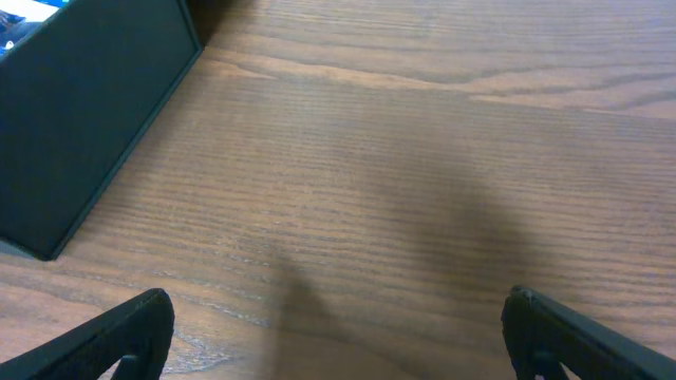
Q1. Find the difference in distance from the camera, point (318, 197) versus point (432, 347). In cm, please.
A1. 4.2 cm

Q2. Find the difference in distance from the camera, point (299, 36) versus point (92, 345). In cm, please.
A2. 20.9 cm

Q3. Find the difference in distance from the camera, point (564, 38) versus point (302, 230). In cm, please.
A3. 9.7 cm

Q4. Find the depth of point (401, 265). In cm, please.
A4. 16.9 cm

